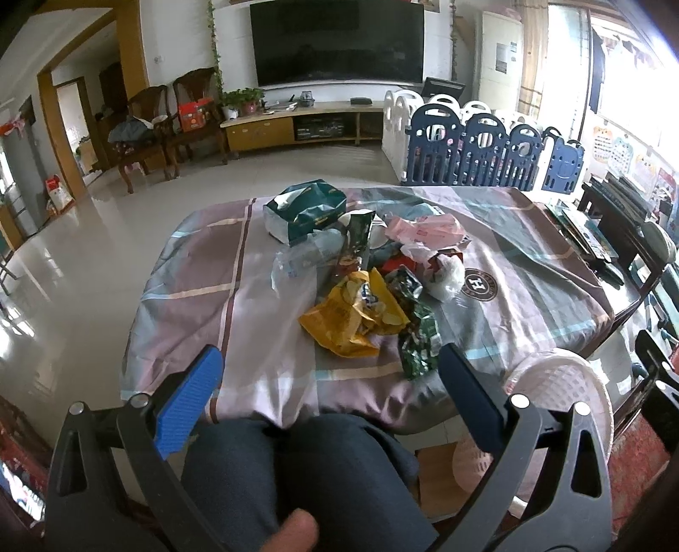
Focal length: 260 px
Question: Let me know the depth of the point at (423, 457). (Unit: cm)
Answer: ~42.1 centimetres.

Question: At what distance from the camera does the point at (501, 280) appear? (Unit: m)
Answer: ~0.421 metres.

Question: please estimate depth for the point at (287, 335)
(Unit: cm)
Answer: ~36.4 centimetres.

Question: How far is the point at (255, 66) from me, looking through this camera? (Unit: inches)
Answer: ~75.0 inches.

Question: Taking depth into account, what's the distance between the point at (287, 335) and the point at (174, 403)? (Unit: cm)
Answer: ~29.4 centimetres.

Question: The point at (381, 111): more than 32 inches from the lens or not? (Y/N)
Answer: Y.

